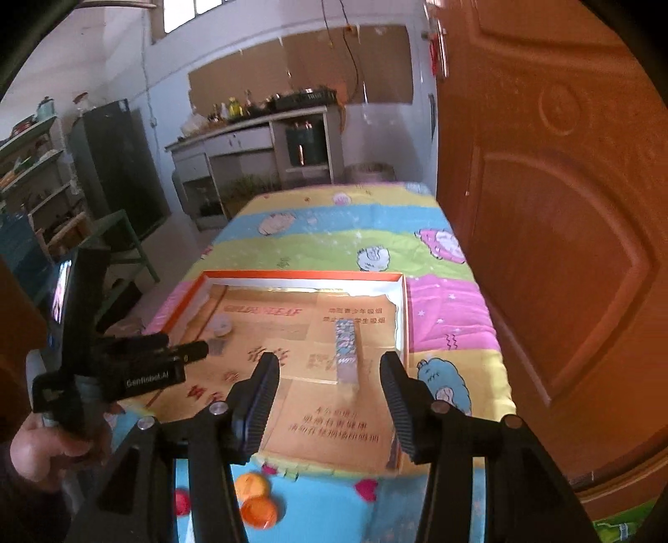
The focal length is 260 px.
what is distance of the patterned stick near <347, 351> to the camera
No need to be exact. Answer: 25 centimetres
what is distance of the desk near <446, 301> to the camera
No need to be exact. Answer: 31 centimetres
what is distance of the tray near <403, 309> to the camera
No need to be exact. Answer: 28 centimetres
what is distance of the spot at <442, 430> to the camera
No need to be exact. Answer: 7 centimetres
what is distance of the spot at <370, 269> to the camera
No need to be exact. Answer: 38 centimetres
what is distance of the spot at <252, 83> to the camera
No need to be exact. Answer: 142 centimetres
